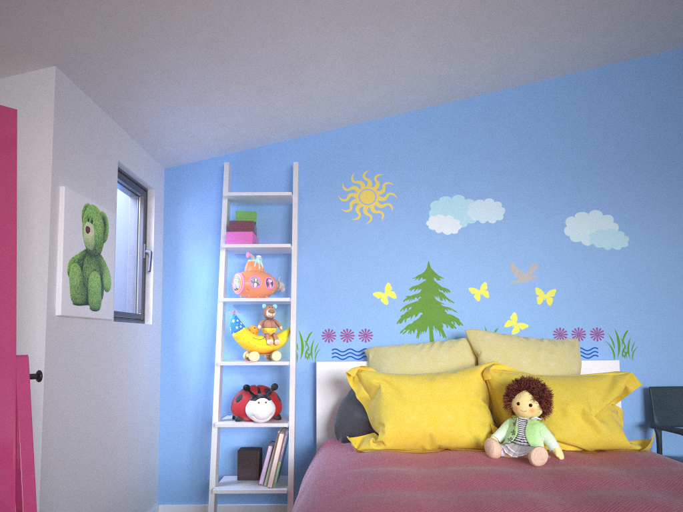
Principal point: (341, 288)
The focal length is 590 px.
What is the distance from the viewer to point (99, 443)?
91.6 inches

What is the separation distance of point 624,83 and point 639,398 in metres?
1.70

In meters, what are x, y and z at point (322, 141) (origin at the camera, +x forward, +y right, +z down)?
(3.20, -0.10, -0.80)

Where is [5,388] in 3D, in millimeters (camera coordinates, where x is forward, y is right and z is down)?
(1321, -751, 223)

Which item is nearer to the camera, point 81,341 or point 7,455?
point 7,455

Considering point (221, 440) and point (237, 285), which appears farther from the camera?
point (221, 440)

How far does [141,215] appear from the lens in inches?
117

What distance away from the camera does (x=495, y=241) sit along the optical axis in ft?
10.3

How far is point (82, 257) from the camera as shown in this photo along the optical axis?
7.03 ft

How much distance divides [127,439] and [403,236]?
1683mm

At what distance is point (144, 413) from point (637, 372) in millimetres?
2513

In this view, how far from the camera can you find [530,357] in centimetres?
275

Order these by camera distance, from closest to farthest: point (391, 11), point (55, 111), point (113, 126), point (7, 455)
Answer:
point (7, 455) < point (55, 111) < point (391, 11) < point (113, 126)

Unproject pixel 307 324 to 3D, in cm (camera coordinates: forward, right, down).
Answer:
(312, -18, 19)

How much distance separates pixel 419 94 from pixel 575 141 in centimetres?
91

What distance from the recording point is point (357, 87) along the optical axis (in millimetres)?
2740

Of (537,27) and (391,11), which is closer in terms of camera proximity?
(391,11)

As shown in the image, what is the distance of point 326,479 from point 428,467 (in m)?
0.38

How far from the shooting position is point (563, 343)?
114 inches

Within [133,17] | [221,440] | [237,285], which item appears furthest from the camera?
[221,440]

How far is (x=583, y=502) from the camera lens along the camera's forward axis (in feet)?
5.41

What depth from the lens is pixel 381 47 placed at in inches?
94.8

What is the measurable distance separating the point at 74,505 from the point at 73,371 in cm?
48
